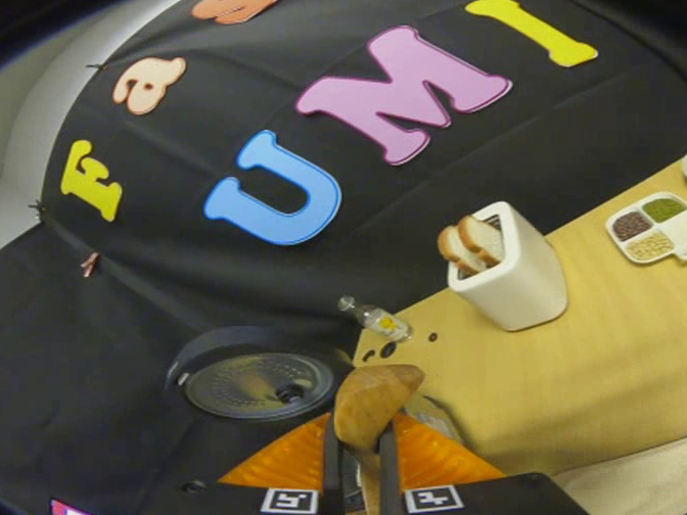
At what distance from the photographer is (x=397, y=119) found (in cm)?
54.2

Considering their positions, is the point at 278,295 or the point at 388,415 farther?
the point at 278,295

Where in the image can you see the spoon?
[370, 403]

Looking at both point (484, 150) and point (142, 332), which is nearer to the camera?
point (484, 150)

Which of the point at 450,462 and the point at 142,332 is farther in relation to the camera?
the point at 142,332

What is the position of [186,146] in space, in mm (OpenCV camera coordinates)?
(-377, -327, 626)

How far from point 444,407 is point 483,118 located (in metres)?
0.623

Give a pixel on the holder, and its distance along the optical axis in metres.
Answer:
(513, 270), 0.367 metres

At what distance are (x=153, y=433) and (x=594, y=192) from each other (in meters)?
1.637

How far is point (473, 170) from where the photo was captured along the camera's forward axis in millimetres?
577

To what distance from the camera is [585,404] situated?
0.240 metres

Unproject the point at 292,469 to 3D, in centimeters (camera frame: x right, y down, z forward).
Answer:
(-1.8, 7.9, 7.9)

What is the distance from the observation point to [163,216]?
75.3 cm

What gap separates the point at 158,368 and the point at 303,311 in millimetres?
676

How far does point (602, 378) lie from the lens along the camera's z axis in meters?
0.243

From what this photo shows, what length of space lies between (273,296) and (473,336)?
593mm

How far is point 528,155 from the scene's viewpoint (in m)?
0.520

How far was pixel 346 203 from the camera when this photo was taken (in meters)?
0.691

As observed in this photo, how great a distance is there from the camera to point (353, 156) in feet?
2.017
